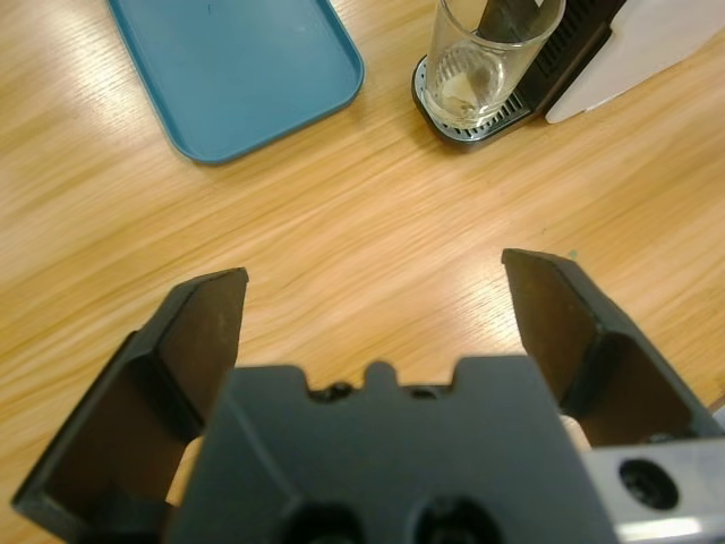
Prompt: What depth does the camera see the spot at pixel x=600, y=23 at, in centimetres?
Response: About 18.6 cm from the camera.

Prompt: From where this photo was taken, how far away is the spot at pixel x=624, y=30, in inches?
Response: Approximately 7.3 in.

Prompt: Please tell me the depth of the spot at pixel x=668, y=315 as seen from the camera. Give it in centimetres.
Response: Depth: 28.0 cm.

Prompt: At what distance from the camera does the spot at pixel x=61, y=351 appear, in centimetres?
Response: Estimated at 25.8 cm.

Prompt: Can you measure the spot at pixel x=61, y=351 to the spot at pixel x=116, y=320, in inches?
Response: Best guess: 1.9 in.

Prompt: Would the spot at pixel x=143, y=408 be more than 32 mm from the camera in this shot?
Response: yes

